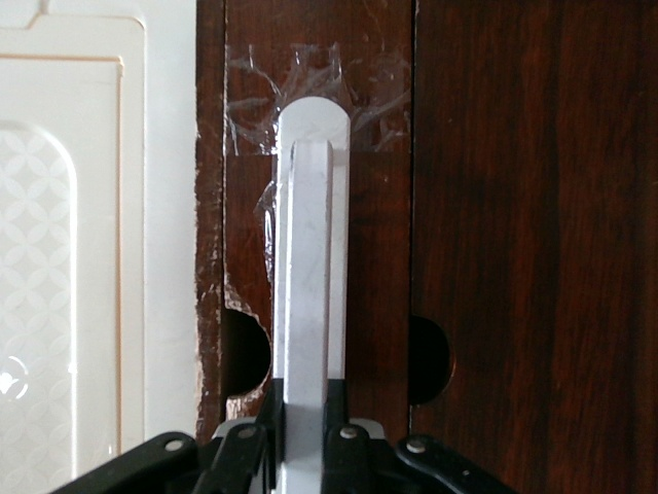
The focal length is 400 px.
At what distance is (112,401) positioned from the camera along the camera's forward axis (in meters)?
0.195

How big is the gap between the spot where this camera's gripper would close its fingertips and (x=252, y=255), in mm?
57

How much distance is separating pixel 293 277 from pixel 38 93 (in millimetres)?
162

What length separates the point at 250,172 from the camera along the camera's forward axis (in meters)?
0.175

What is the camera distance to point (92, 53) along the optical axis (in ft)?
0.619

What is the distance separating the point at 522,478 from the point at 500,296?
0.084 m

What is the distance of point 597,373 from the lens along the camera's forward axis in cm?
18.1

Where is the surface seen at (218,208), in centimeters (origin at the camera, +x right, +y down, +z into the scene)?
(-5.1, -2.0, 17.8)

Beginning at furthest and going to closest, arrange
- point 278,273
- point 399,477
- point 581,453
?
point 581,453
point 278,273
point 399,477

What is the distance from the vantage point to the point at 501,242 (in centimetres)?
17.8

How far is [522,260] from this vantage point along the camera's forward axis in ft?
0.587

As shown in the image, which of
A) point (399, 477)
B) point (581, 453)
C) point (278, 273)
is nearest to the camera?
point (399, 477)

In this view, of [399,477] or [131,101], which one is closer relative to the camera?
[399,477]

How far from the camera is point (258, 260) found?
0.175 meters

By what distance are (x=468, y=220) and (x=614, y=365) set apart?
3.73 inches

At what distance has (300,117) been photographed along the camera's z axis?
0.522ft

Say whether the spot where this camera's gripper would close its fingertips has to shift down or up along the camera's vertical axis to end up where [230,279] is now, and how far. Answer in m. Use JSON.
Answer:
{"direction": "up", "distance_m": 0.041}

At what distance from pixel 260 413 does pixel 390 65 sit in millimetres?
150

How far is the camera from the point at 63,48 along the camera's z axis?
0.189 meters

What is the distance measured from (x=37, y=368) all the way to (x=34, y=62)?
0.148 metres

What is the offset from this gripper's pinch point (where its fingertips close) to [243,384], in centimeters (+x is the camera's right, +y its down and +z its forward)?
(-2.9, 0.8, 1.9)

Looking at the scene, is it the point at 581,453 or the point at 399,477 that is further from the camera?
the point at 581,453

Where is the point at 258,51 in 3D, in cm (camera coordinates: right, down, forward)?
(-3.2, -8.7, 17.3)

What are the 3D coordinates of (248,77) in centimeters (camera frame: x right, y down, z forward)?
(-3.7, -7.6, 17.4)

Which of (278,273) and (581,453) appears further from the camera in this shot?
(581,453)

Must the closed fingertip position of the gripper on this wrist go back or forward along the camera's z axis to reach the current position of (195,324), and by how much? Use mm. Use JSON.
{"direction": "forward", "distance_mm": 19}

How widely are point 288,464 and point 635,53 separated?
0.226 metres
